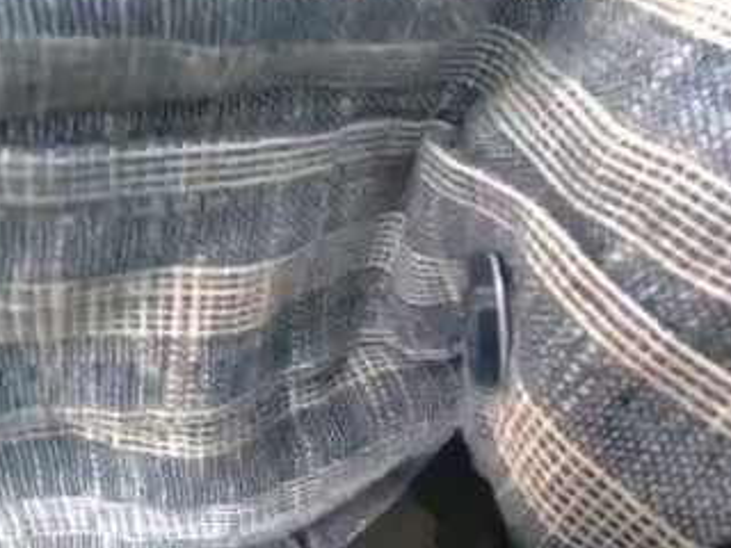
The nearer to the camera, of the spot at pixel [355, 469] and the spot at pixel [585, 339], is the spot at pixel [585, 339].
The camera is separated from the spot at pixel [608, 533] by 60 mm.
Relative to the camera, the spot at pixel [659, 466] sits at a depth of 58 mm.
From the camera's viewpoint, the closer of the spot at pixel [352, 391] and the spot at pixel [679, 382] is the spot at pixel [679, 382].
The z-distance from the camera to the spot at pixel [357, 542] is 64 mm.
